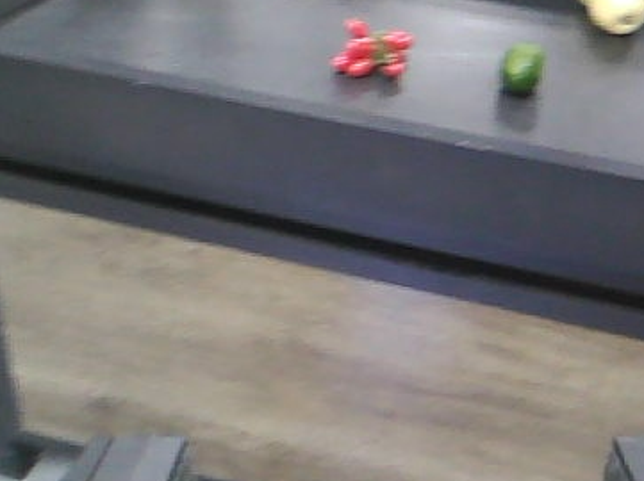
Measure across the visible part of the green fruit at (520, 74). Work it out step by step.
Physical size ~ 6.1 cm
Edge pixels: (516, 96), (527, 44)
Size in pixels = sqrt((527 - 516)**2 + (96 - 44)**2) = 53 px
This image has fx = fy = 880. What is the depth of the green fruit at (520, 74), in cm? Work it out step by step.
Depth = focal length * physical size / size in pixels = 880 * 6.1 / 53 = 101.3 cm
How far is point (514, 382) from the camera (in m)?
1.00
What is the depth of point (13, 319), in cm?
114.0
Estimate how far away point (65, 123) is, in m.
0.86
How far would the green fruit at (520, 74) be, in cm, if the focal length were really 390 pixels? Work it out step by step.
Depth = focal length * physical size / size in pixels = 390 * 6.1 / 53 = 44.9 cm
